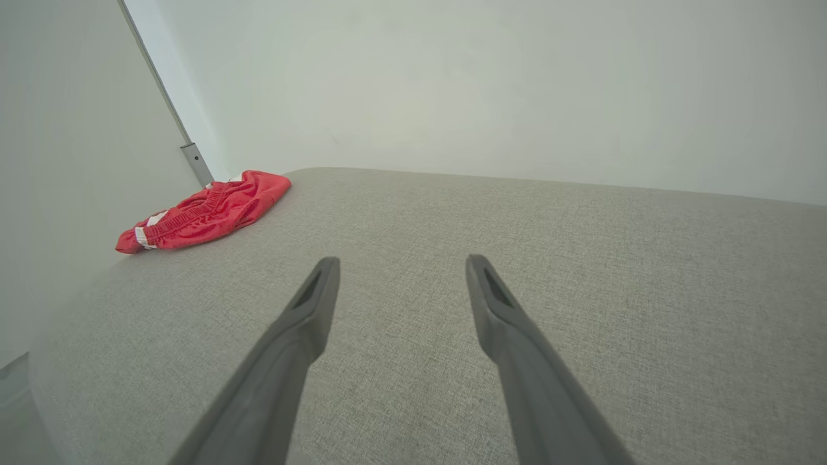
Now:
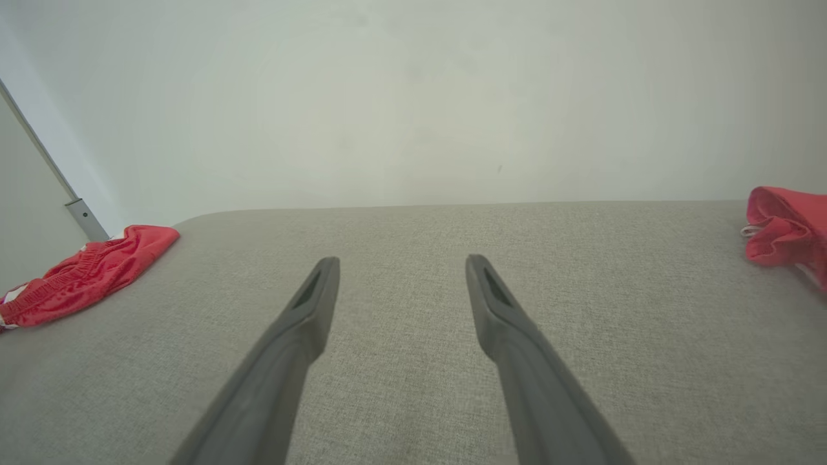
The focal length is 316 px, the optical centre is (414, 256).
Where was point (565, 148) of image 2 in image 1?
[708, 129]
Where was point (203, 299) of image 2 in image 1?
[328, 245]
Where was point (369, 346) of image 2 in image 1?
hidden
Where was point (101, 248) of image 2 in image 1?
[225, 187]
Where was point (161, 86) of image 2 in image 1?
[277, 38]
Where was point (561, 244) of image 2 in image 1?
[720, 235]
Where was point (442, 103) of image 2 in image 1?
[570, 67]
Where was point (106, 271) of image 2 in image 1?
[231, 209]
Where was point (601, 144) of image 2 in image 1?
[755, 129]
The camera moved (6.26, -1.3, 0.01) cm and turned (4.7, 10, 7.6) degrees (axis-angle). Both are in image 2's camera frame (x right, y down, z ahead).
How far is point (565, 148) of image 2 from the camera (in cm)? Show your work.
In image 1: (708, 129)
Lens distortion: too large to triangulate
Estimated depth ≈ 47.8 cm
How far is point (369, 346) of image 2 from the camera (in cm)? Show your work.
In image 1: hidden, so can't triangulate
Estimated depth ≈ 21.5 cm
